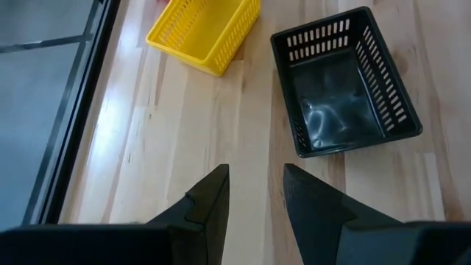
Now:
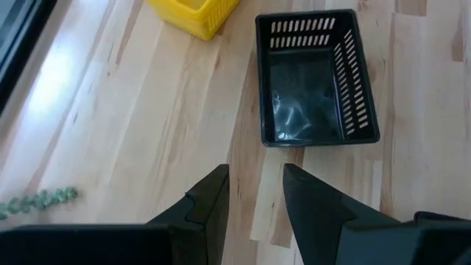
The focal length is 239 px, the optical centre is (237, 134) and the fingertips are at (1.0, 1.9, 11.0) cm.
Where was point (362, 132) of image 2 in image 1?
[402, 126]
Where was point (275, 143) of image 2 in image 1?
[311, 153]
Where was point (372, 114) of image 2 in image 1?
[408, 106]
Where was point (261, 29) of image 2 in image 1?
[277, 47]
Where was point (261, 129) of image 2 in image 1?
[294, 142]
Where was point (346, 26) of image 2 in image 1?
[363, 24]
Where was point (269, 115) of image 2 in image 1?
[302, 125]
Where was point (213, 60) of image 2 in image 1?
[239, 84]
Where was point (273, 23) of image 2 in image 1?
[288, 38]
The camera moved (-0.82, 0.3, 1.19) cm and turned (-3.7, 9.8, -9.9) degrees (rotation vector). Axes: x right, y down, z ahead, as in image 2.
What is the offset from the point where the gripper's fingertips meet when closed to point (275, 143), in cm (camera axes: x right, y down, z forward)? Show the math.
Same point in image 1: (311, 153)
Lens distortion: small
Without the rotation = (311, 153) rotated by (3.7, -9.8, 9.9) degrees = (265, 146)
Shift in x = 265 − 275 = -10 px
Pixels from centre = 265 − 237 = 28 px
Depth = (focal length × move right − pixels from centre × move ahead) ÷ shift = (239 × (-0.82) − 28 × 1.19) ÷ (-10) = (-195.98 − 33.32) ÷ (-10) = -229.3 ÷ (-10) = 22.9 cm
Right of the camera = (x − centre x) × depth ÷ focal length = (275 − 237) × 22.9 ÷ 239 = 3.6 cm
Down from the camera = (y − centre y) × depth ÷ focal length = (143 − 134) × 22.9 ÷ 239 = 0.9 cm
From the fingertips = (right, down, depth) − fingertips = (3.6, 0.9, 22.9) − (1.0, 1.9, 11.0) = (2.6, -1.0, 11.9) cm
Would closing now pinch that exact spot? no
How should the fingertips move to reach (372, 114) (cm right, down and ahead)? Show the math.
Same point in image 1: (408, 106)
Lens distortion: small
Without the rotation = (408, 106) rotated by (3.7, -9.8, 9.9) degrees = (357, 118)
Shift in x = 357 − 372 = -15 px
Pixels from centre = 357 − 237 = 120 px
Depth = (focal length × move right − pixels from centre × move ahead) ÷ shift = (239 × (-0.82) − 120 × 1.19) ÷ (-15) = (-195.98 − 142.8) ÷ (-15) = -338.78 ÷ (-15) = 22.6 cm
Right of the camera = (x − centre x) × depth ÷ focal length = (372 − 237) × 22.6 ÷ 239 = 12.8 cm
Down from the camera = (y − centre y) × depth ÷ focal length = (114 − 134) × 22.6 ÷ 239 = -1.9 cm
From the fingertips = (right, down, depth) − fingertips = (12.8, -1.9, 22.6) − (1.0, 1.9, 11.0) = (11.8, -3.8, 11.6) cm
Would closing now pinch that exact spot? no
